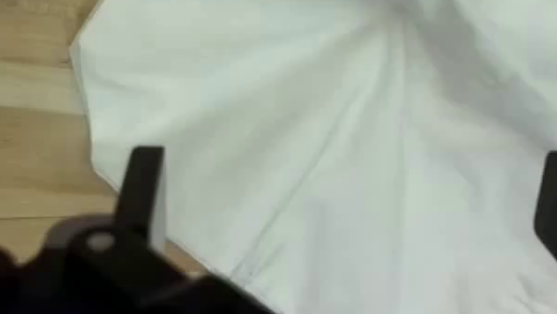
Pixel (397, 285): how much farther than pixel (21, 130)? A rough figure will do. about 11 cm
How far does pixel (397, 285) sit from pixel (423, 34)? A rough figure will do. about 18 cm
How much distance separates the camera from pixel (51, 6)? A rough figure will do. about 32 cm
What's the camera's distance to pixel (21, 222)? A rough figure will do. about 39 cm
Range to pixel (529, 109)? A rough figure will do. about 37 cm
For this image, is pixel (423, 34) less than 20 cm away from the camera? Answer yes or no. no
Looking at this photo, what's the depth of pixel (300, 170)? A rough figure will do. about 37 cm
